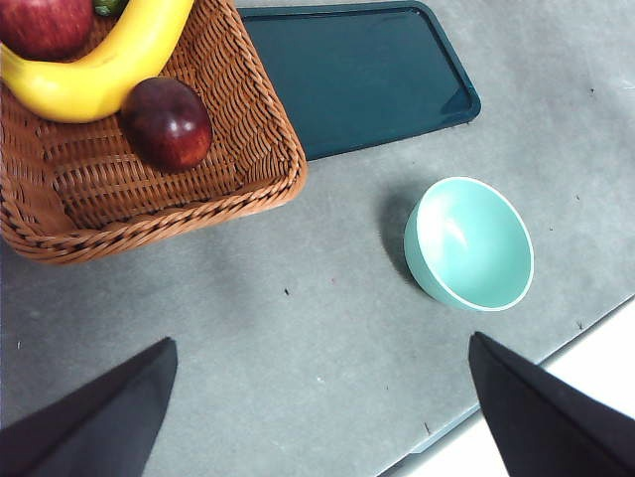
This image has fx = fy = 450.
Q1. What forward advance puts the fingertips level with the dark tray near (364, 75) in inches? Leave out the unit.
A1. 15.7

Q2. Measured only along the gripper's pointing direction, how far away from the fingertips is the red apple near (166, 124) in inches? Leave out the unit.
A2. 8.0

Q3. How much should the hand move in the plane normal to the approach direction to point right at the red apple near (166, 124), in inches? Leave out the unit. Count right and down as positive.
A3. [-4.2, -1.5]

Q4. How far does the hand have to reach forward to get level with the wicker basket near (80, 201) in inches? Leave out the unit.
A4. 8.0

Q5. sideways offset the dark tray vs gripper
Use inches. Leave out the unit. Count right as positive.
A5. 1.6

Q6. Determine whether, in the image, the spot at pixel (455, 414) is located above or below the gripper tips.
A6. below

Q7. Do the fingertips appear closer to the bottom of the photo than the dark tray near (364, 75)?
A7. yes

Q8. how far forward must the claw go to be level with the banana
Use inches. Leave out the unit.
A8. 8.2

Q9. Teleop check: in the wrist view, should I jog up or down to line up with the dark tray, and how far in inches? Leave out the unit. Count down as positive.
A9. -2.6

